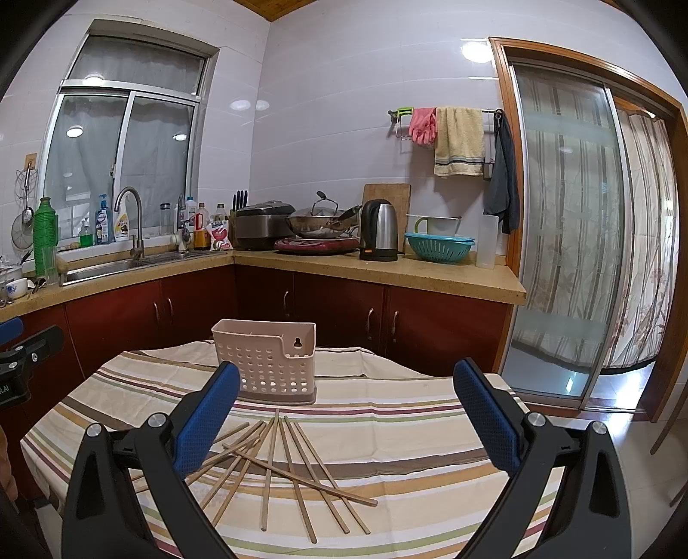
**How far away does the spot at (346, 385) sit from the point where this was shot in meters? Return JSON.**
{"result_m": 0.52}

**How far away does the spot at (161, 276) sit from the point where this was shot in meters? Return JSON.**
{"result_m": 0.79}

**How far away does the spot at (213, 147) sit from the point where this was shot in meters? Return JSON.**
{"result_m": 1.40}

**How far away does the spot at (370, 188) sit from the point where this was shot in meters? Return JSON.**
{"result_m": 1.30}

